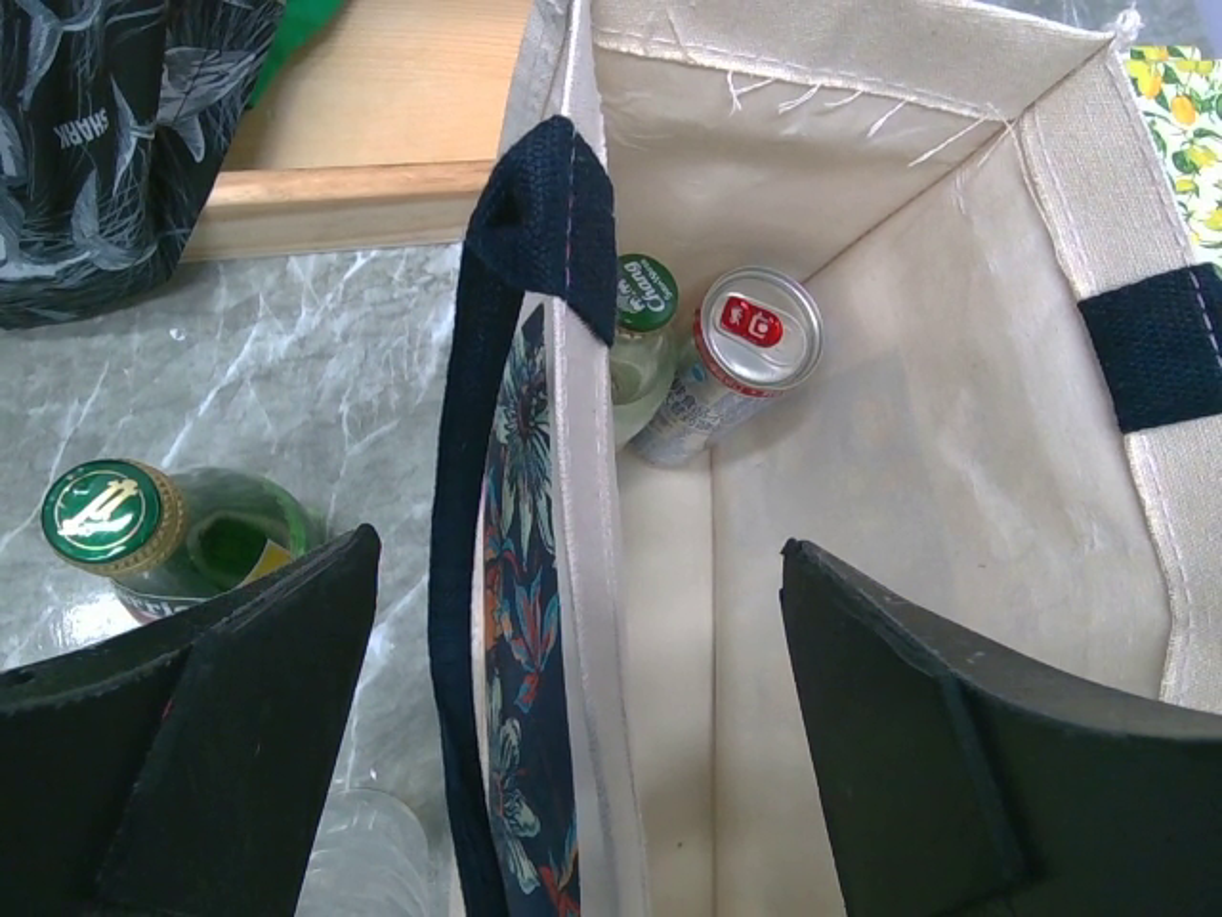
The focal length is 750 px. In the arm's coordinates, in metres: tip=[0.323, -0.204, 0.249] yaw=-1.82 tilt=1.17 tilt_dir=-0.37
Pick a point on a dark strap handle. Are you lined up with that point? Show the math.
Dark strap handle: pixel (541, 234)
Going straight down, the gripper lands at: (578, 552)
Gap right in the picture ~ -0.014 m
Gap up in the picture ~ 0.055 m
Picture right, in the arm's axes = (cos(yaw), sin(yaw)) = (cos(-1.82), sin(-1.82)) = (-0.247, -0.969)
Picture up, in the arm's axes = (-sin(yaw), cos(yaw)) = (0.969, -0.247)
Move = gap right * picture right + gap up * picture up = -0.014 * (-0.247, -0.969) + 0.055 * (0.969, -0.247) = (0.057, 0.000) m
Target = tip + move = (0.323, -0.204) + (0.057, 0.000) = (0.380, -0.204) m
Length of the move = sqrt(0.057**2 + 0.000**2) = 0.057 m
Lined up (within 0.02 m)? 0.057 >= 0.02, so no
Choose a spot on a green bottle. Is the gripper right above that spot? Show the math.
Green bottle: pixel (180, 539)
Going straight down, the gripper lands at: (578, 552)
Gap right in the picture ~ -0.090 m
Gap up in the picture ~ 0.009 m
Picture right, in the arm's axes = (cos(yaw), sin(yaw)) = (cos(-1.82), sin(-1.82)) = (-0.247, -0.969)
Picture up, in the arm's axes = (-sin(yaw), cos(yaw)) = (0.969, -0.247)
Move = gap right * picture right + gap up * picture up = -0.090 * (-0.247, -0.969) + 0.009 * (0.969, -0.247) = (0.031, 0.085) m
Target = tip + move = (0.323, -0.204) + (0.031, 0.085) = (0.354, -0.119) m
Length of the move = sqrt(0.031**2 + 0.085**2) = 0.090 m
Lined up (within 0.02 m)? 0.090 >= 0.02, so no
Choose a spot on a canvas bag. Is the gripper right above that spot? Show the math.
Canvas bag: pixel (999, 438)
Going straight down, the gripper lands at: (578, 552)
Gap right in the picture ~ 0.142 m
Gap up in the picture ~ 0.047 m
Picture right, in the arm's axes = (cos(yaw), sin(yaw)) = (cos(-1.82), sin(-1.82)) = (-0.247, -0.969)
Picture up, in the arm's axes = (-sin(yaw), cos(yaw)) = (0.969, -0.247)
Move = gap right * picture right + gap up * picture up = 0.142 * (-0.247, -0.969) + 0.047 * (0.969, -0.247) = (0.010, -0.149) m
Target = tip + move = (0.323, -0.204) + (0.010, -0.149) = (0.333, -0.353) m
Length of the move = sqrt(0.010**2 + (-0.149)**2) = 0.149 m
Lined up (within 0.02 m)? 0.149 >= 0.02, so no
